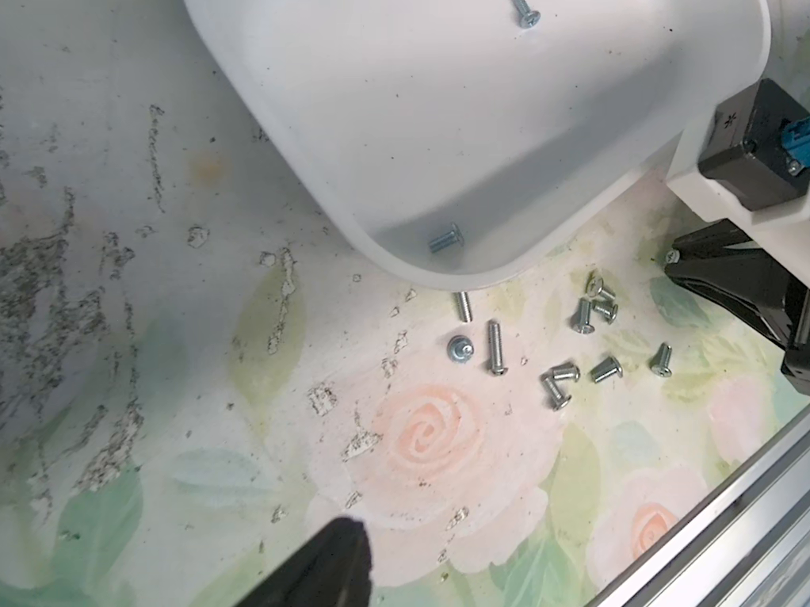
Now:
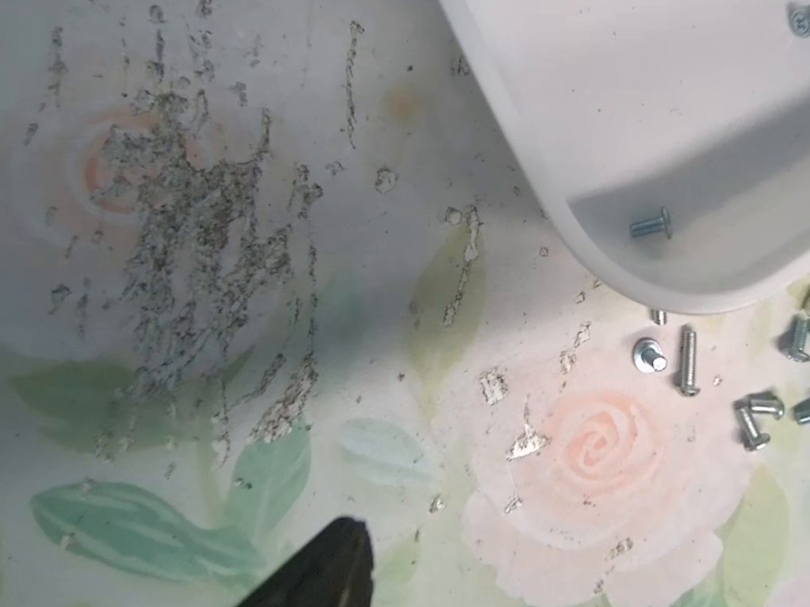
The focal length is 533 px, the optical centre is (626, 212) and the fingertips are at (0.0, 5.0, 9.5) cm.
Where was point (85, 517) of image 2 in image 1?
out of view
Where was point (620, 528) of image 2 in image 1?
[455, 500]
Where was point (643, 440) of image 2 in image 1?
[467, 421]
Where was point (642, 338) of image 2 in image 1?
[454, 336]
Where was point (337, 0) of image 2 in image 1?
[134, 89]
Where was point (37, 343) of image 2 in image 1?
out of view
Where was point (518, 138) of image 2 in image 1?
[317, 186]
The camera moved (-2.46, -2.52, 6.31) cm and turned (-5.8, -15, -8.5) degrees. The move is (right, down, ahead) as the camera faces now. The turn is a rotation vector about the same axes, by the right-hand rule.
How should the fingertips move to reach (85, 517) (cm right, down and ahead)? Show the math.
Same point in image 1: out of view, so can't triangulate
Depth by eye ≈ 16.1 cm
Right of the camera ≈ -16.4 cm
Down from the camera ≈ 8.6 cm
Offset = (right, down, depth) - fingertips = (-16.4, 8.6, 16.1) - (0.0, 5.0, 9.5) = (-16.4, 3.6, 6.6) cm
Between the fingers? no
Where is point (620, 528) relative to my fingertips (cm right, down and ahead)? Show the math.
Same point in image 1: (455, 500)
Lens distortion: small
With the camera's turn undone = (455, 500) rotated by (5.8, 15, 8.5) degrees = (571, 405)
Shift in y = 405 - 528 = -123 px
Pixels from centre = 405 - 212 = 193 px
Depth = (focal length · move down - pixels from centre · move ahead) / shift = (533 · (-2.52) - 193 · 6.31) / (-123) = (-1343.16 - 1217.83) / (-123) = -2560.99 / (-123) = 20.8 cm
Right of the camera ≈ -0.2 cm
Down from the camera ≈ 11.5 cm
Offset = (right, down, depth) - fingertips = (-0.2, 11.5, 20.8) - (0.0, 5.0, 9.5) = (-0.2, 6.5, 11.3) cm
Between the fingers? no
